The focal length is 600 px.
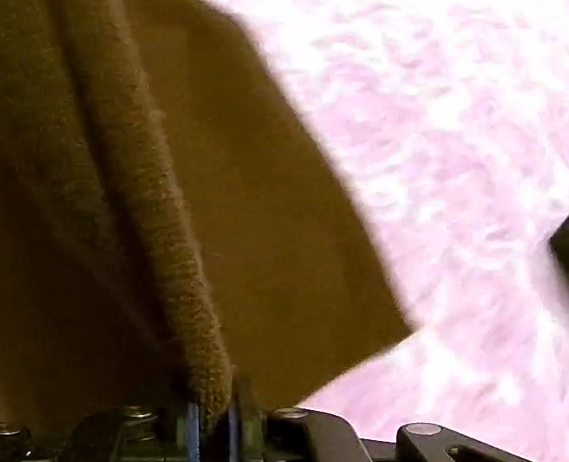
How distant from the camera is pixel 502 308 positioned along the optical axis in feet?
1.565

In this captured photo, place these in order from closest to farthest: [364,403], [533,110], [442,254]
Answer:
[364,403] → [442,254] → [533,110]

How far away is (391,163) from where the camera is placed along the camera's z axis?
1.557 ft

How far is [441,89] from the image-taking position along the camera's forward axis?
54.1 centimetres

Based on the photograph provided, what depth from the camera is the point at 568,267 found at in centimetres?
53.2

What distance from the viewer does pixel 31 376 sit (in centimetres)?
29.0

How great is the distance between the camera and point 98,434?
85 millimetres

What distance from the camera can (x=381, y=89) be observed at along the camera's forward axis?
501 millimetres

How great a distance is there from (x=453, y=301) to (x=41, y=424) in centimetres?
31.1

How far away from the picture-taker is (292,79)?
458 millimetres

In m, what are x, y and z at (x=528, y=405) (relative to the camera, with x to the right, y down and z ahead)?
(0.204, 0.140, 0.451)

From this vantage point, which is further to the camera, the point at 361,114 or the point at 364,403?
the point at 361,114

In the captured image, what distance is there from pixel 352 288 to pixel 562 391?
0.235 meters

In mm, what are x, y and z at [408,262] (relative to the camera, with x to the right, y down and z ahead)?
(94, 23, 446)

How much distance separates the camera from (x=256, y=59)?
17.34 inches

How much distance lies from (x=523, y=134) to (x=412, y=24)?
0.158m

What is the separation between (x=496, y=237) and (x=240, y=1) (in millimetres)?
293

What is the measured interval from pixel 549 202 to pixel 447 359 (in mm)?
231

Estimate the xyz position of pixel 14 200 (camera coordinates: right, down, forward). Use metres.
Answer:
(-0.151, -0.018, 0.313)

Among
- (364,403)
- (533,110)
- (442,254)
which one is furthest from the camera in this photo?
(533,110)

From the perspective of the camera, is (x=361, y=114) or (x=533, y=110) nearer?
(x=361, y=114)

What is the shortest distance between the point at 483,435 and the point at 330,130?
0.850 ft
